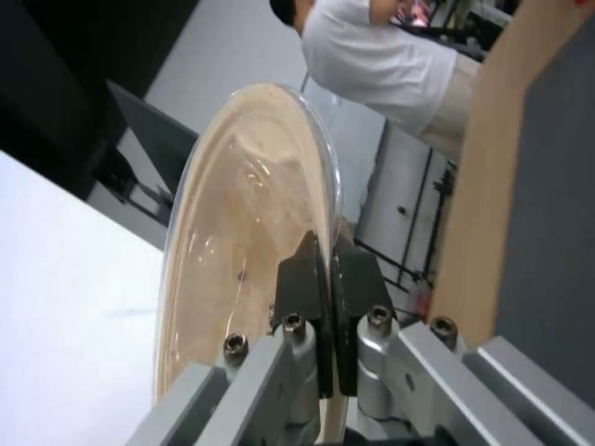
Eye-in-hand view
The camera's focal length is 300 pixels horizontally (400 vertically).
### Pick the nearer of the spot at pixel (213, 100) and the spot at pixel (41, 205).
The spot at pixel (41, 205)

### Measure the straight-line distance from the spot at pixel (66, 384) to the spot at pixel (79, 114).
2.52 m

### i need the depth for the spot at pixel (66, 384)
0.66 m

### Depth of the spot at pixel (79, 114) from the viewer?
2.54 m

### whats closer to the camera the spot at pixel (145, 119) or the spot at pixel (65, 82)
The spot at pixel (145, 119)

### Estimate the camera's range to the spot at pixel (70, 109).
2.44 m

